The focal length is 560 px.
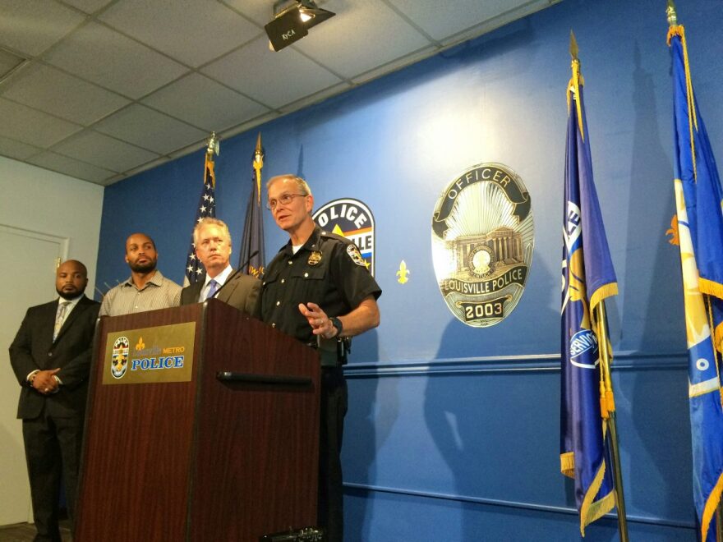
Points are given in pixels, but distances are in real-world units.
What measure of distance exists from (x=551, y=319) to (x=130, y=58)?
101 inches

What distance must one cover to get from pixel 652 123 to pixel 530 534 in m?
1.70

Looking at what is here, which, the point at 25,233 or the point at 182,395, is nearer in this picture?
the point at 182,395

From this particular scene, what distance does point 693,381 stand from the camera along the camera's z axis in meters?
1.76

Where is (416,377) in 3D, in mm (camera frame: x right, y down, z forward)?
(269, 515, 2729)

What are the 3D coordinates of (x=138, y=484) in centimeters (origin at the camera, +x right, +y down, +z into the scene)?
(-54, 52, 137)

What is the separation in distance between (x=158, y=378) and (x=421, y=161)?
1918 millimetres

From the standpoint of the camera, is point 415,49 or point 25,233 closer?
point 415,49

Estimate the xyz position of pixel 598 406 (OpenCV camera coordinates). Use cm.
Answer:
(81, 46, 192)

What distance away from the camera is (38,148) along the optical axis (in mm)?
4219

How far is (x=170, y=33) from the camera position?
2842 mm

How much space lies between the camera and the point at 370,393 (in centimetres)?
290

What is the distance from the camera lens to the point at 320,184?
3.41m

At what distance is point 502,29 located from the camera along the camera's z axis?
108 inches

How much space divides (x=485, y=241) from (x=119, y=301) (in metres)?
1.93

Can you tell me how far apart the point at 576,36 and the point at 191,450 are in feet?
7.63

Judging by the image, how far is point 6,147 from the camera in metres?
4.20

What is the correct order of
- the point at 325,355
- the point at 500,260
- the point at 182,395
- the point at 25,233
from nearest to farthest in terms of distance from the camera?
1. the point at 182,395
2. the point at 325,355
3. the point at 500,260
4. the point at 25,233

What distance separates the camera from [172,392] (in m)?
1.34

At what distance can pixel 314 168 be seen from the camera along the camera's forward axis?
3.46 meters

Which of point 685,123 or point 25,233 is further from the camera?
point 25,233

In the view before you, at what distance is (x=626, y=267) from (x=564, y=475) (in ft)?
2.73

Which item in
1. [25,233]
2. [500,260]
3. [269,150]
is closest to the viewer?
[500,260]
